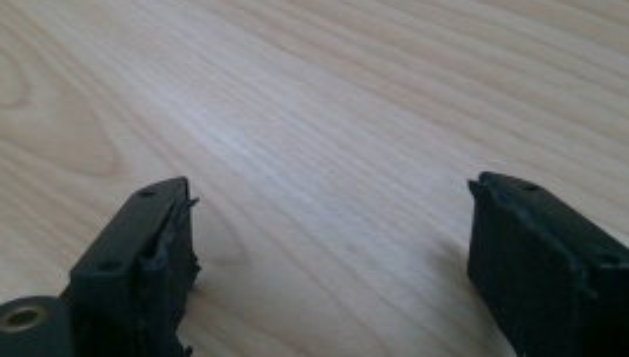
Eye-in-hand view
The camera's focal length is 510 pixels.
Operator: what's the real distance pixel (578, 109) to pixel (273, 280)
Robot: A straight line from pixel (578, 109) to pixel (273, 280) would be 90 mm long.
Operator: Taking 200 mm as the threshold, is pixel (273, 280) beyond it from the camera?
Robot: no
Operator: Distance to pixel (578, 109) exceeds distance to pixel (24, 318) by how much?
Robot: The additional distance from the camera to pixel (578, 109), beyond pixel (24, 318), is 72 mm.
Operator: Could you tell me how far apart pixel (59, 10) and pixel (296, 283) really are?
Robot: The estimated distance from pixel (296, 283) to pixel (59, 10) is 112 mm.
